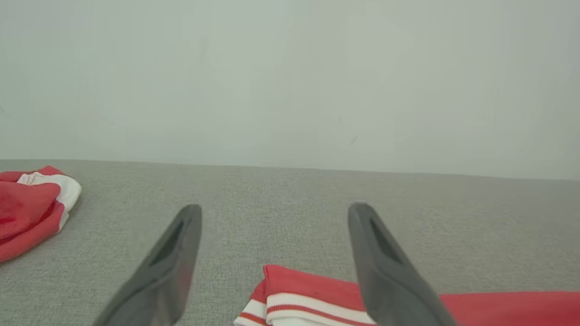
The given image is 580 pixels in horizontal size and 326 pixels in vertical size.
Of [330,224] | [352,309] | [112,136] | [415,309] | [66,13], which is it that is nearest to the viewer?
[415,309]

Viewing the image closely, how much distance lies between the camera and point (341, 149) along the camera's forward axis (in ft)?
2.188

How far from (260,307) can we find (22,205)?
20.5cm

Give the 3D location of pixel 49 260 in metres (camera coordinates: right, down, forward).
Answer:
(-0.186, 0.075, 0.260)

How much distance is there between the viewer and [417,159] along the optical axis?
69.5 cm

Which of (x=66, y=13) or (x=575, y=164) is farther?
(x=575, y=164)

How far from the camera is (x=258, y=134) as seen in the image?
636 mm

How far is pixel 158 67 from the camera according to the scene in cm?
57.8

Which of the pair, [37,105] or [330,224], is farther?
[37,105]

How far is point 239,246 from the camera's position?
0.299m

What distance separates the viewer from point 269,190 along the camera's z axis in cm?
40.1

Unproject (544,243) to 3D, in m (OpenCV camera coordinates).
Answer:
(0.254, 0.081, 0.359)

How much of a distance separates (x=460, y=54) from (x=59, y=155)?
697 mm

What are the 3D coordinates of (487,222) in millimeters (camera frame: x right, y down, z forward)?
(211, 64, 387)

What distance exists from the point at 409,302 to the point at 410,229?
298mm

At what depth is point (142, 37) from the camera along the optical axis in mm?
562

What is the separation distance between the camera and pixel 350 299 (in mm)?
228

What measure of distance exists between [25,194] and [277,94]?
41.7 cm

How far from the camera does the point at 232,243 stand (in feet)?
0.983

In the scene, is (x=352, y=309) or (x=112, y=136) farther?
(x=112, y=136)

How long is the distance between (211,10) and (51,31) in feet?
0.793

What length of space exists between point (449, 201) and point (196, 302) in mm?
320

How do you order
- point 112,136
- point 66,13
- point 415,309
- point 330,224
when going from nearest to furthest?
1. point 415,309
2. point 330,224
3. point 66,13
4. point 112,136
